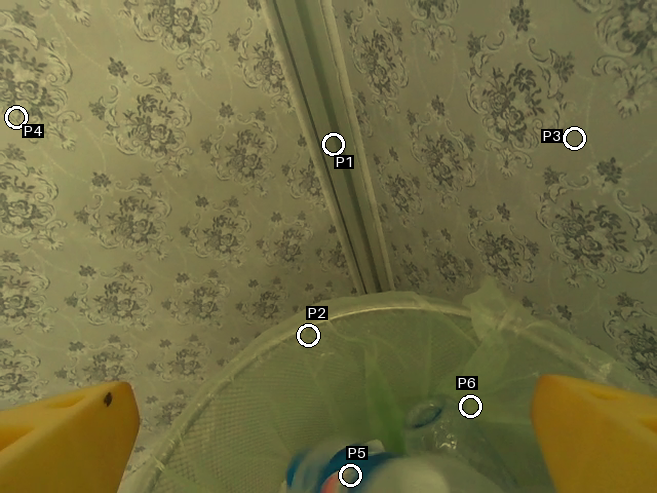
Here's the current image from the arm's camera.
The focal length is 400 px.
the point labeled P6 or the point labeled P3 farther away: the point labeled P6
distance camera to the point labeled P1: 39.4 cm
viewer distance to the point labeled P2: 24.7 cm
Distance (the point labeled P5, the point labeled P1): 28.5 cm
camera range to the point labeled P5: 22.8 cm
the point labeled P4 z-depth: 26.8 cm
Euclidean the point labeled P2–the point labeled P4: 24.5 cm
